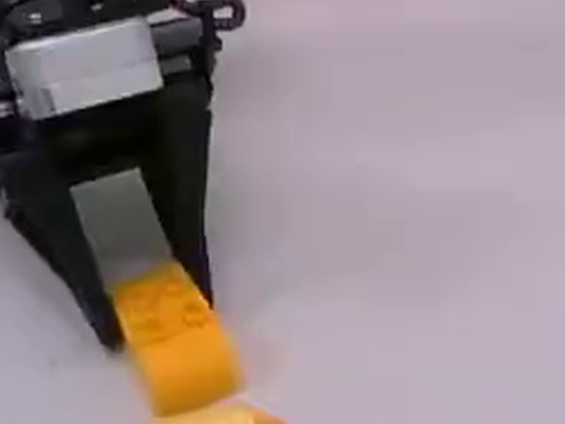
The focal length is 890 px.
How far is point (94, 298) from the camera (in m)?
0.325
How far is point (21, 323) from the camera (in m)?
0.347
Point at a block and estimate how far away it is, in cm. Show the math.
Location: (182, 352)
Edge pixels: (134, 357), (219, 321)
Size in pixels = √((219 − 134)² + (357 − 321)²) = 92 px
Physical size ≈ 3.3 cm
Depth = focal length × physical size / size in pixels = 890 × 3.3 / 92 = 31.9 cm
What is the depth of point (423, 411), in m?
0.326
